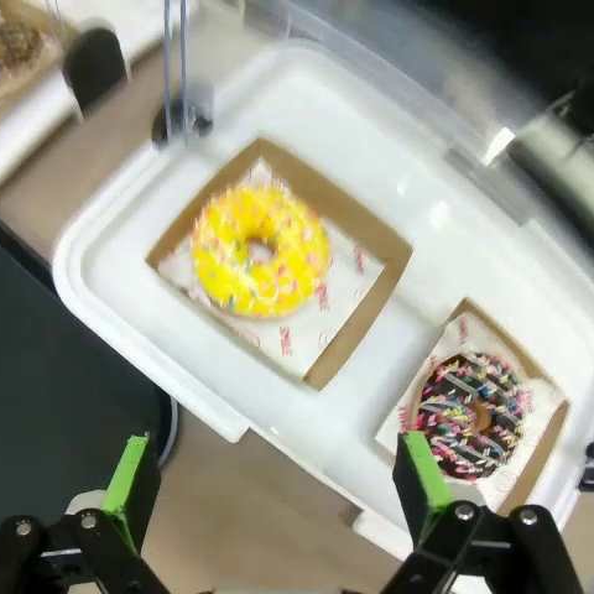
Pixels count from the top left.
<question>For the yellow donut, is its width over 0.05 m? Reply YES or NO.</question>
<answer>YES</answer>
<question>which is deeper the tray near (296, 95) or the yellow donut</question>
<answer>the tray</answer>
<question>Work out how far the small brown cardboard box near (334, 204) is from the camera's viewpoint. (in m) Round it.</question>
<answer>0.32 m</answer>
